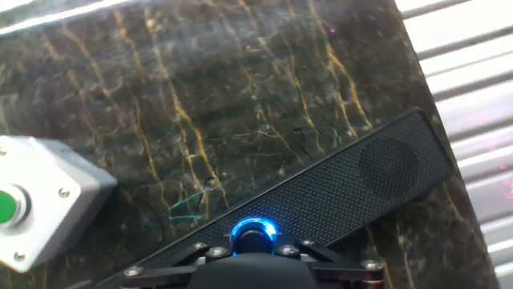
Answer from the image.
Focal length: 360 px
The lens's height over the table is 32 cm.
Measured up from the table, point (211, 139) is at 0 cm.
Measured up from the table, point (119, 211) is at 0 cm.
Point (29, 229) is 7 cm above the table.
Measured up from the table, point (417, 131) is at 6 cm.
